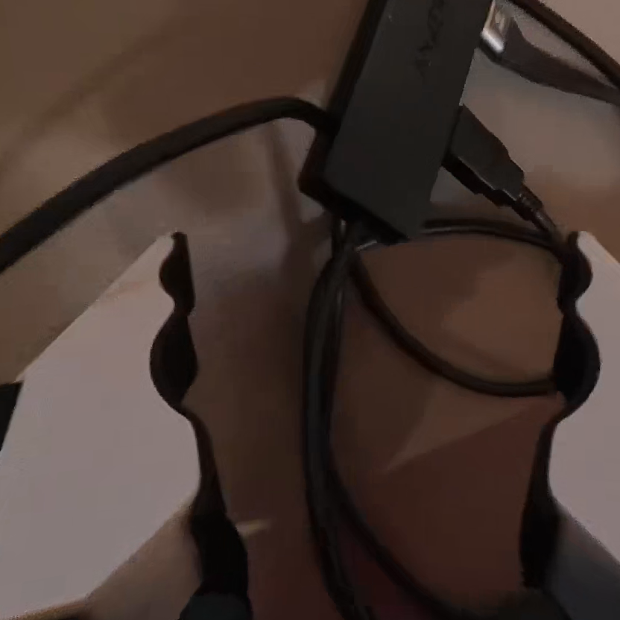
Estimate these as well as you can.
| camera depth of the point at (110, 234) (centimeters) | 18.6 |
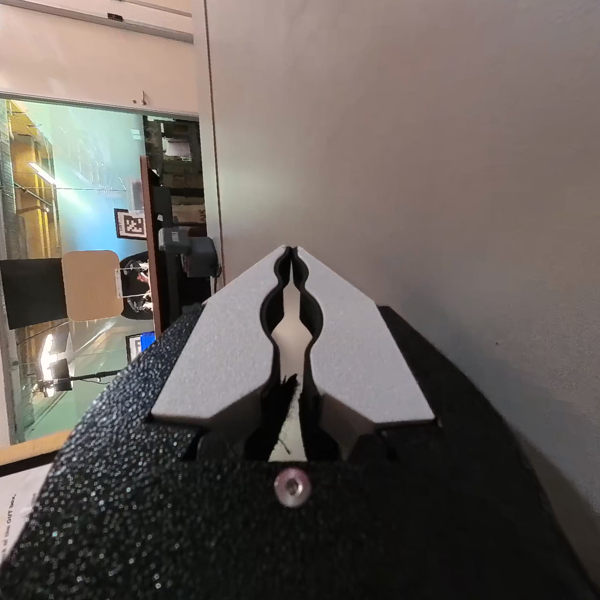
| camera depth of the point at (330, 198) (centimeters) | 15.2 |
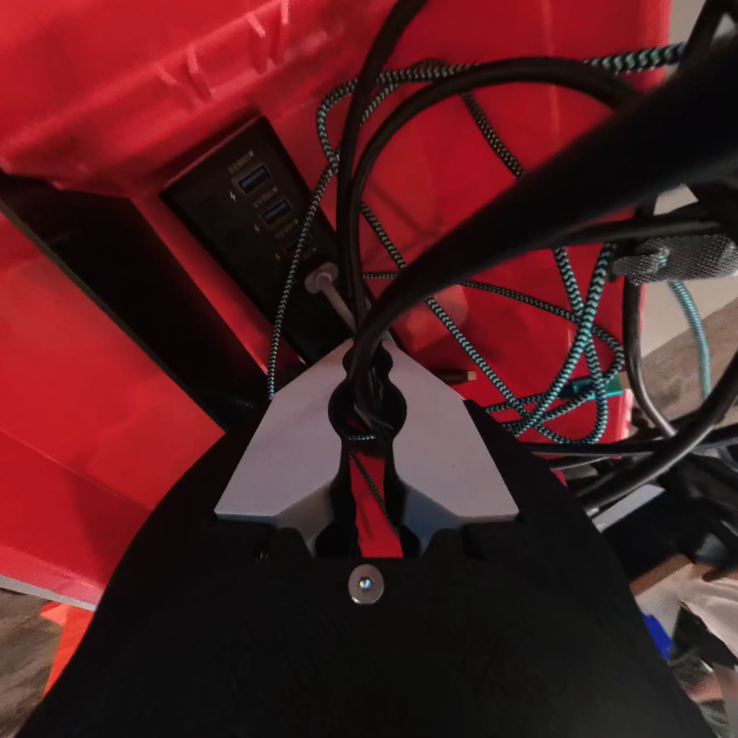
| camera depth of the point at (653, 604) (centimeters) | 103.8 |
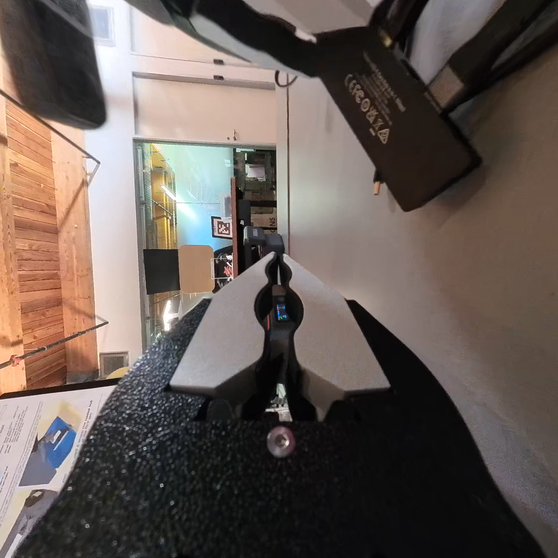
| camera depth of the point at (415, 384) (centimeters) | 6.5 |
